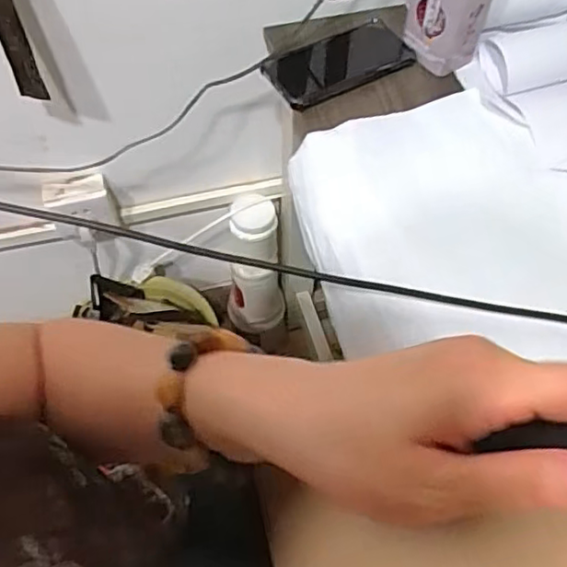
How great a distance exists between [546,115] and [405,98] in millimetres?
152

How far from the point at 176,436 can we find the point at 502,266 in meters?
0.363

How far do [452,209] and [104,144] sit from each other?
0.508 m

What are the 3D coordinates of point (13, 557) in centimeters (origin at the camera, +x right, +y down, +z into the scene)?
(-10.1, 10.3, 24.1)

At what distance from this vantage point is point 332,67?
0.750 m

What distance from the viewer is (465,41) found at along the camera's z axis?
0.647 meters

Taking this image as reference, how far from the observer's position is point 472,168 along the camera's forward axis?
58.6 cm

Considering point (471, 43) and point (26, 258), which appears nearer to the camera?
point (471, 43)

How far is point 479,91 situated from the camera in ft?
2.075

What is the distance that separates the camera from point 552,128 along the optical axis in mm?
615

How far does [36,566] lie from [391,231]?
0.415m

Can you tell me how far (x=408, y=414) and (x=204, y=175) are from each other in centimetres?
77.3

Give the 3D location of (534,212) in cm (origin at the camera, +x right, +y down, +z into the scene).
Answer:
(24.0, -6.9, 56.3)

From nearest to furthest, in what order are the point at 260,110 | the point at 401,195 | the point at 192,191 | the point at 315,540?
the point at 315,540 < the point at 401,195 < the point at 260,110 < the point at 192,191

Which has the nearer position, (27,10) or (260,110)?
(27,10)

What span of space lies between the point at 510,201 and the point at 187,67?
446 mm

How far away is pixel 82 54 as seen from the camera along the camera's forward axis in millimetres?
741

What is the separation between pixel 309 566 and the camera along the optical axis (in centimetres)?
37.3

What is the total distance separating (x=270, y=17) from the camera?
0.709 meters

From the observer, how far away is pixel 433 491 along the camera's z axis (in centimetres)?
21.2

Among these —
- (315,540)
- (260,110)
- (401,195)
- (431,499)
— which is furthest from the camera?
(260,110)

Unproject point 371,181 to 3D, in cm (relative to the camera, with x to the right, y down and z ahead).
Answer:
(8.8, -10.2, 59.6)

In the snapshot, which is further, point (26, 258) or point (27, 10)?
point (26, 258)
